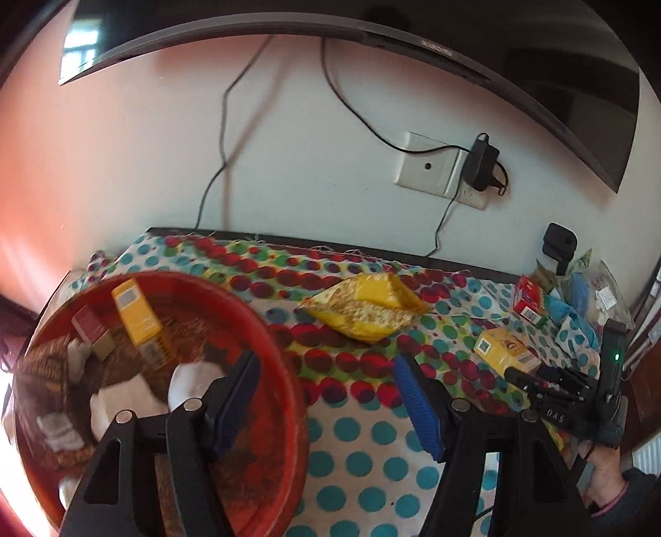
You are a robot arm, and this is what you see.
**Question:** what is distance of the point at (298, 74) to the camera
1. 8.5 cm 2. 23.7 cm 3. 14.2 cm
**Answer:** 2. 23.7 cm

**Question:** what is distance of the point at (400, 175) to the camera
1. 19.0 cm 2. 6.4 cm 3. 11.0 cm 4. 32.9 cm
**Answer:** 4. 32.9 cm

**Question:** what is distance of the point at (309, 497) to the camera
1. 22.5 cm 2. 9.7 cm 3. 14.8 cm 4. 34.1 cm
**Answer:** 3. 14.8 cm

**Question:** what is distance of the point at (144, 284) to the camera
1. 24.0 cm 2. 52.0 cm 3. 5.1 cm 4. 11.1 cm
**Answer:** 1. 24.0 cm

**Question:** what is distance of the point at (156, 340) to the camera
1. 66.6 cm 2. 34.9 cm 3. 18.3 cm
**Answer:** 3. 18.3 cm

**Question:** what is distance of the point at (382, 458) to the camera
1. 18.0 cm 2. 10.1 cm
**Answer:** 1. 18.0 cm

